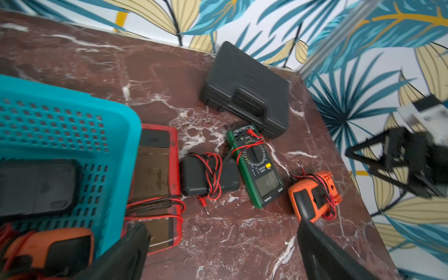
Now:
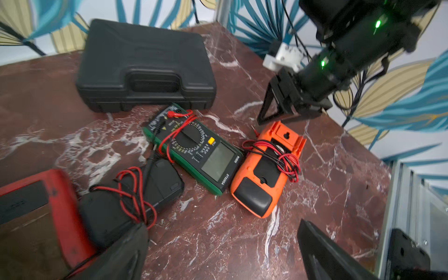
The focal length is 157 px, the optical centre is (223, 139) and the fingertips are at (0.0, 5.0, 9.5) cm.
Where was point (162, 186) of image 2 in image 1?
[228, 177]
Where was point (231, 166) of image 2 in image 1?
[275, 192]
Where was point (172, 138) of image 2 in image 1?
[244, 148]
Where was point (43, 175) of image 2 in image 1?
[170, 129]
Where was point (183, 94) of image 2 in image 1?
[262, 122]
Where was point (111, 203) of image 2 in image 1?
[200, 170]
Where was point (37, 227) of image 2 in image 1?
[160, 159]
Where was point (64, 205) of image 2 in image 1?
[175, 155]
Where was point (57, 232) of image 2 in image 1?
[169, 169]
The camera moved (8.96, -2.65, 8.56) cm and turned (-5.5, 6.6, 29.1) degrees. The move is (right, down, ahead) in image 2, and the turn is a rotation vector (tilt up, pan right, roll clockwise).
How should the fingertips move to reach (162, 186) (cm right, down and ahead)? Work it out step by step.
Match in image 1: (228, 177)
Lens distortion: small
With the camera's turn undone = (228, 177) rotated by (5.5, -6.6, -29.1) degrees = (225, 159)
Shift in x = 225 - 162 = 63 px
Pixels from centre = 225 - 223 = 2 px
Depth = (focal length · move right - pixels from centre · move ahead) / shift = (157 · 8.96 - 2 · 8.56) / 63 = (1406.72 - 17.12) / 63 = 1389.6 / 63 = 22.1 cm
Right of the camera ≈ -8.6 cm
Down from the camera ≈ 6.3 cm
From the fingertips = (right, down, depth) - fingertips = (-8.6, 6.3, 22.1) - (0.0, 5.0, 9.5) = (-8.6, 1.3, 12.6) cm
If I closed now, would that point be between the fingertips? no
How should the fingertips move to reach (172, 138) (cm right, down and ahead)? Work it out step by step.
Match in image 1: (244, 148)
Lens distortion: small
With the camera's turn undone = (244, 148) rotated by (5.5, -6.6, -29.1) degrees = (225, 127)
Shift in x = 225 - 172 = 53 px
Pixels from centre = 225 - 223 = 2 px
Depth = (focal length · move right - pixels from centre · move ahead) / shift = (157 · 8.96 - 2 · 8.56) / 53 = (1406.72 - 17.12) / 53 = 1389.6 / 53 = 26.2 cm
Right of the camera = (x - centre x) · depth / focal length = (172 - 223) · 26.2 / 157 = -8.5 cm
Down from the camera = (y - centre y) · depth / focal length = (138 - 139) · 26.2 / 157 = -0.2 cm
From the fingertips = (right, down, depth) - fingertips = (-8.5, -0.2, 26.2) - (0.0, 5.0, 9.5) = (-8.5, -5.2, 16.7) cm
If I closed now, would that point be between the fingertips? no
